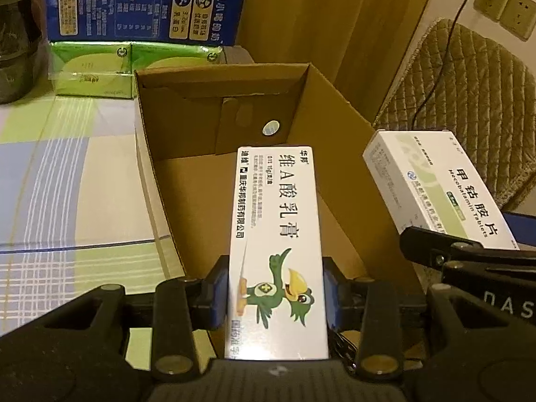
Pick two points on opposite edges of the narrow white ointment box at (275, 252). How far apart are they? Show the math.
Real size ~ 3.8 cm
Endpoints: (229, 253), (321, 252)
Apparent size = sqrt((321 - 229)**2 + (253 - 252)**2) = 92 px
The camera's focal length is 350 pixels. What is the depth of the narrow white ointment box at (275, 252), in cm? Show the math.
Distance from the camera = focal length * real size / apparent size = 350 * 3.8 / 92 = 14.5 cm
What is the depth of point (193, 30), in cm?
44.5
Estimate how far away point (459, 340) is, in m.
0.061
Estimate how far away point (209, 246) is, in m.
0.357
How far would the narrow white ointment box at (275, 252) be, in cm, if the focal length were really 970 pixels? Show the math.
Distance from the camera = focal length * real size / apparent size = 970 * 3.8 / 92 = 40.1 cm
